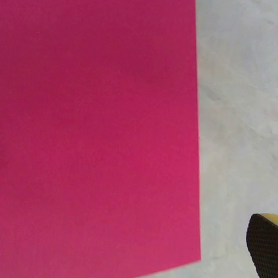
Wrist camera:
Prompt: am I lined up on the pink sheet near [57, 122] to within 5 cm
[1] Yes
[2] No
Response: 1

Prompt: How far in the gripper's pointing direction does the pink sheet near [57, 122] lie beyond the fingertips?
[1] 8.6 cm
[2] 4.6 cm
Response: 2

